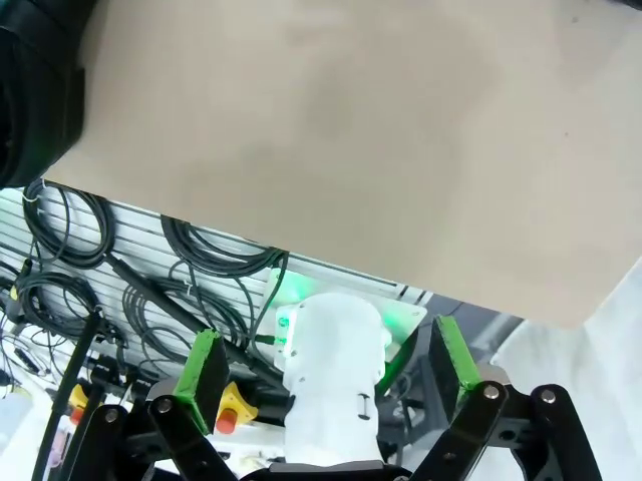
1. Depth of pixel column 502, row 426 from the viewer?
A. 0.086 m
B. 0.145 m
A
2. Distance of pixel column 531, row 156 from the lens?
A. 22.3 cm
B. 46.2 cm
A
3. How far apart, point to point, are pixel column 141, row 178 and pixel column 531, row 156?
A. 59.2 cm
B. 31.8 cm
B
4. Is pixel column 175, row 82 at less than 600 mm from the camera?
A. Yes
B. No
A
